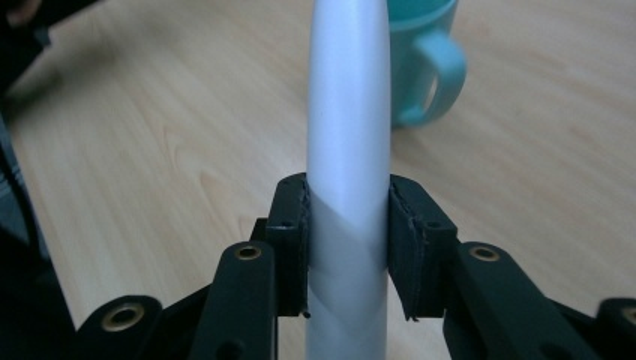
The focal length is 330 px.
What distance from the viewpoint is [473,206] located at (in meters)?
0.220

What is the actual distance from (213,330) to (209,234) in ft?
0.658

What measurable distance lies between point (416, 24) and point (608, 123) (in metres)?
0.183

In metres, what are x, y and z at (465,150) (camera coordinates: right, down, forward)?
(0.111, -0.022, 0.243)

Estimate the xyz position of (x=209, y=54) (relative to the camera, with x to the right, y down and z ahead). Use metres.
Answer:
(-0.116, -0.133, 0.347)

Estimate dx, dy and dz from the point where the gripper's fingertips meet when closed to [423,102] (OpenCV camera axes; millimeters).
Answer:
(62, -58, 104)

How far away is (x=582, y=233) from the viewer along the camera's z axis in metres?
0.201

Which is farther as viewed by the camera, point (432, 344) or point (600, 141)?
point (600, 141)

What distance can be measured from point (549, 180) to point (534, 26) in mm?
165

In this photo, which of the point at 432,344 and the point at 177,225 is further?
the point at 177,225

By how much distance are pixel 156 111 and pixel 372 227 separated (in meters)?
0.292

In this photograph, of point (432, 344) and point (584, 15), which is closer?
point (432, 344)

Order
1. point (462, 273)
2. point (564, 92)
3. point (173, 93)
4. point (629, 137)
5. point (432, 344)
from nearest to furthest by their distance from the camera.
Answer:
point (462, 273)
point (432, 344)
point (629, 137)
point (564, 92)
point (173, 93)

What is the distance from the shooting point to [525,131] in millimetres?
243

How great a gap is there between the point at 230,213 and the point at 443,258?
7.77 inches

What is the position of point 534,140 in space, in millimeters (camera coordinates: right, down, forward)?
(160, -29, 239)

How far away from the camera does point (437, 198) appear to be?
0.745 feet

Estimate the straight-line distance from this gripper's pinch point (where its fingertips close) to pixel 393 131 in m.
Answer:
0.164

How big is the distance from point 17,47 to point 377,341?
16.77 inches

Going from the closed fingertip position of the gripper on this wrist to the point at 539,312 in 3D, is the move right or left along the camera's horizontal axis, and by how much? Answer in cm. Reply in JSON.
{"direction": "right", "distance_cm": 2.7}

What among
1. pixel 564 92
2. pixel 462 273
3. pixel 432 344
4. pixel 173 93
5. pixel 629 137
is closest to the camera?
pixel 462 273

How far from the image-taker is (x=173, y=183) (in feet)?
0.880

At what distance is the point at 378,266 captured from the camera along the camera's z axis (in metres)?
0.092

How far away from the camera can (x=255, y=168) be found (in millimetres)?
263

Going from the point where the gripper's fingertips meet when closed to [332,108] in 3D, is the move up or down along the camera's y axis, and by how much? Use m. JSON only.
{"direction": "up", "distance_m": 0.026}

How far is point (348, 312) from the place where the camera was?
0.091 m

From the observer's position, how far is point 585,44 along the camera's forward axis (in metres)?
0.277
